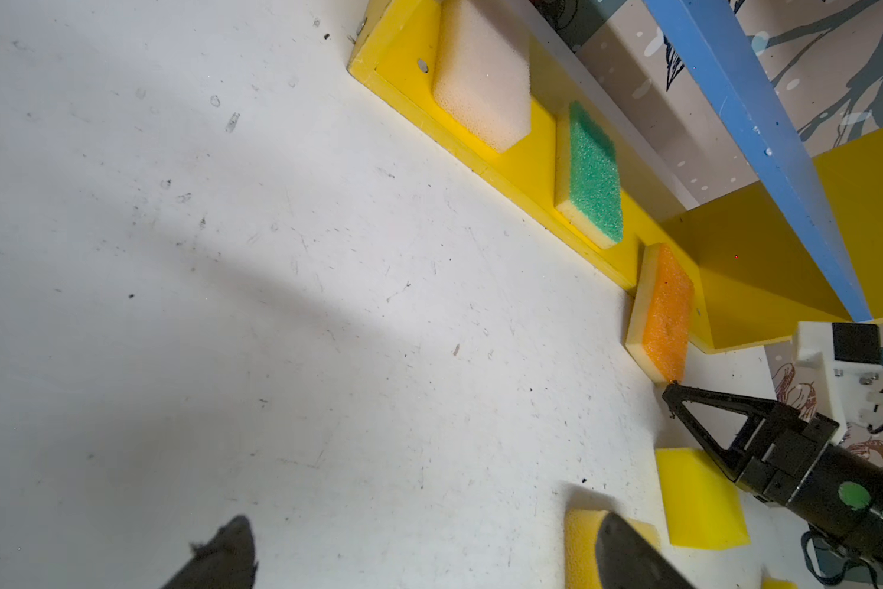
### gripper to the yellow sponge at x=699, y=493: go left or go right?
right

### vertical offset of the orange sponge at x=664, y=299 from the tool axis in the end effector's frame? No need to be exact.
down by 8cm

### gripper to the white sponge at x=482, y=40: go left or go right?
right

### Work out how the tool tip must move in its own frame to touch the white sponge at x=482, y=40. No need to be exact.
right by 5cm / up by 12cm / forward by 26cm

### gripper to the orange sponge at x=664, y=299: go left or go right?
right

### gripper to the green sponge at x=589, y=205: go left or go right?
right

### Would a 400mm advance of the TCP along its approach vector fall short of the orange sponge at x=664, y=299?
no

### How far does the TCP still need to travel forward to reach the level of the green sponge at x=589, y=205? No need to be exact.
27cm

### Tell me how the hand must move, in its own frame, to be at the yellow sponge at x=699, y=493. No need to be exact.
right by 22cm / down by 18cm / forward by 15cm

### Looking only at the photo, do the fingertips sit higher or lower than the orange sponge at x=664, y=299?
lower

